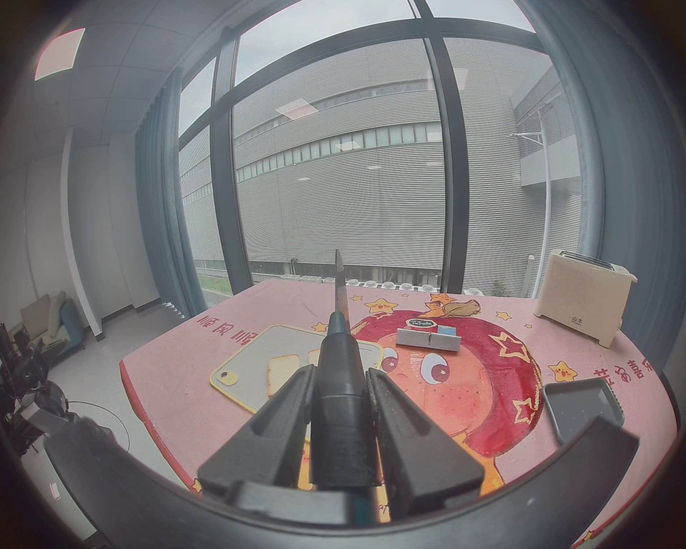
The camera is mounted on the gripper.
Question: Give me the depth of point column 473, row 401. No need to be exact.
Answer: 19 cm.

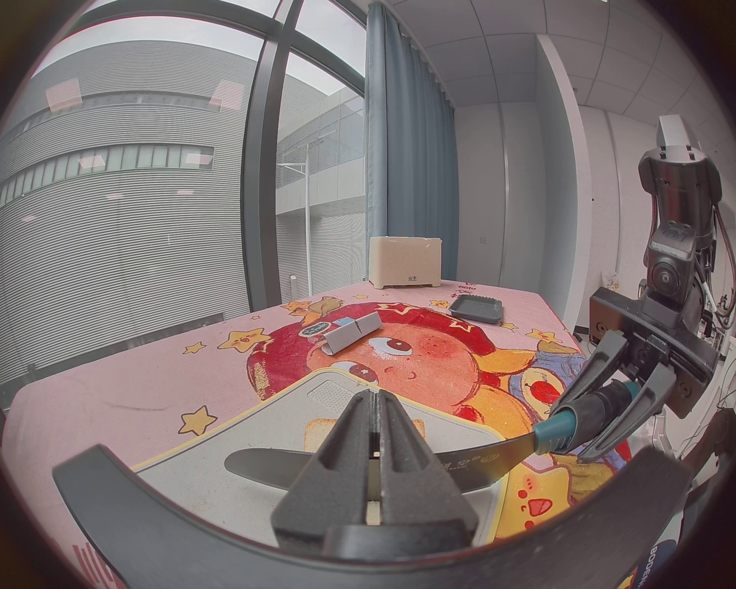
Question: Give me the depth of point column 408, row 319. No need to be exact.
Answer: 38 cm.

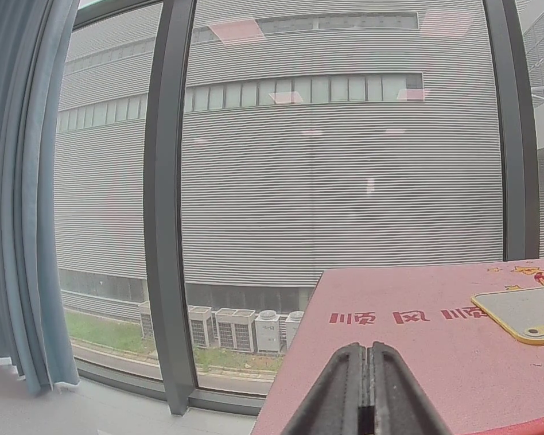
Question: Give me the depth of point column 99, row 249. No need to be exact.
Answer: 148 cm.

